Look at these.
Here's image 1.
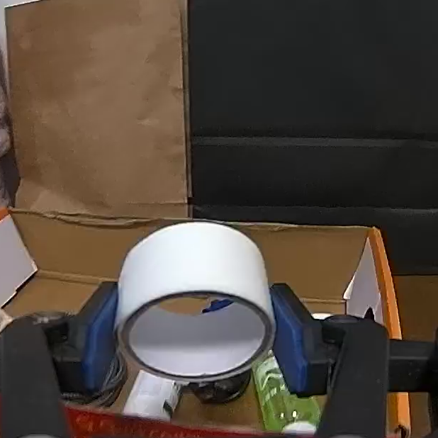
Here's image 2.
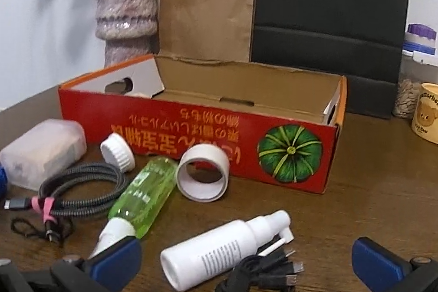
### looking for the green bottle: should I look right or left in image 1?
right

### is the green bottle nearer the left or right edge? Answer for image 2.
left

